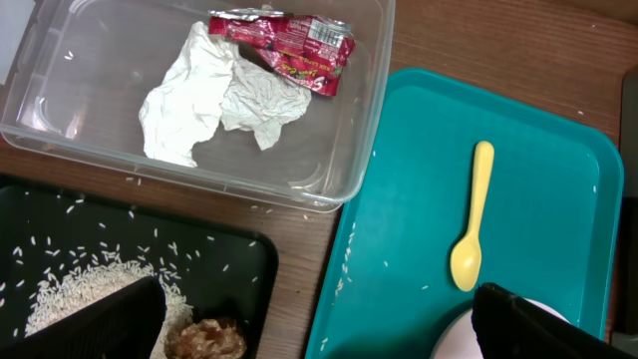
TCP to the yellow spoon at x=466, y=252 along tool axis: 19.3 centimeters
the teal tray at x=552, y=205 separation from fingertips: 37.9 centimeters
lateral gap from the fingertips to the red wrapper: left 1.5 centimeters
jaw tip to the black tray at x=222, y=293 distance: 23.7 centimeters
L/R of the yellow spoon w.r.t. gripper: right
